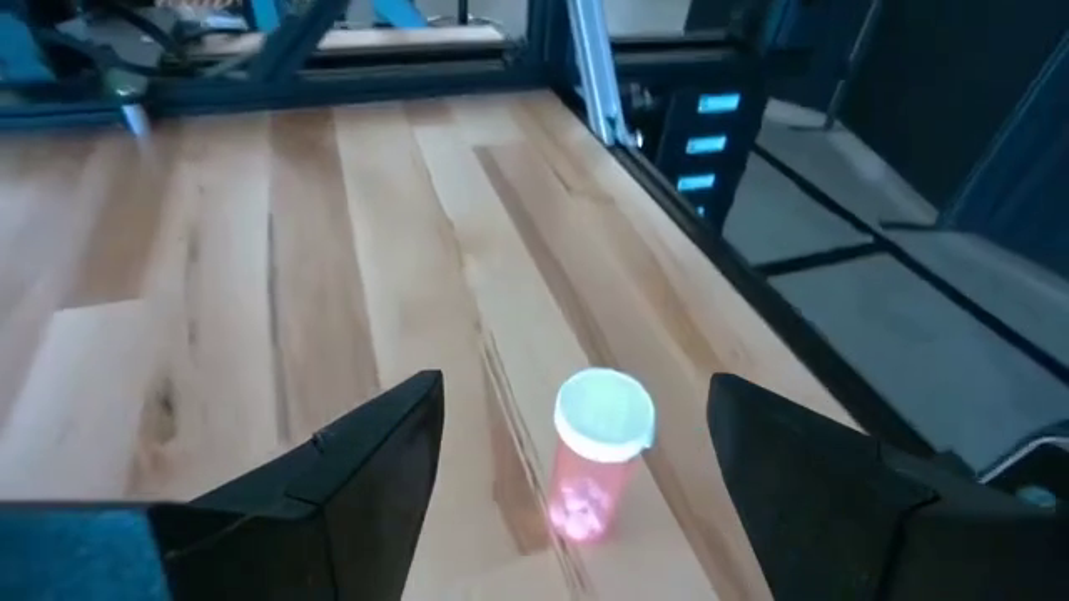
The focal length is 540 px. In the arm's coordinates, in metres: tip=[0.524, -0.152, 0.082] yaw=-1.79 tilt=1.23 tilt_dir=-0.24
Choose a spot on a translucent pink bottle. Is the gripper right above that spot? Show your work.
Translucent pink bottle: pixel (593, 454)
Going straight down, the gripper lands at: (557, 586)
Error right in the picture ≈ 0.006 m
Error up in the picture ≈ 0.012 m
Picture right, in the arm's axes = (cos(yaw), sin(yaw)) = (cos(-1.79), sin(-1.79)) = (-0.217, -0.976)
Picture up, in the arm's axes = (-sin(yaw), cos(yaw)) = (0.976, -0.217)
Move = error right × picture right + error up × picture up = 0.006 × (-0.217, -0.976) + 0.012 × (0.976, -0.217) = (0.010, -0.008) m
New position = tip + move = (0.524, -0.152) + (0.010, -0.008) = (0.534, -0.160) m
Length of the move = √(0.010² + (-0.008)²) = 0.013 m
Lined up (within 0.02 m)? 0.013 < 0.02, so yes
